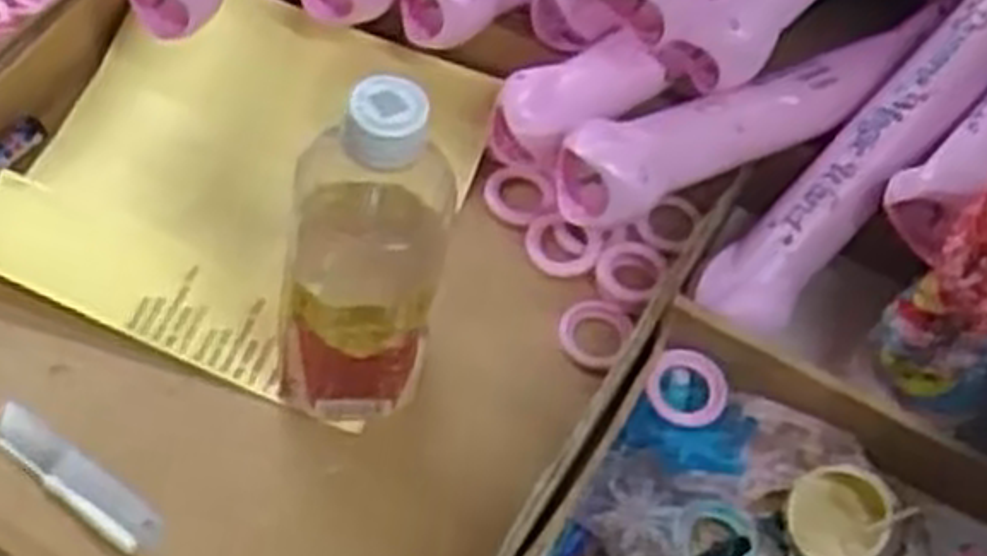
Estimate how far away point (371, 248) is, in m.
0.534
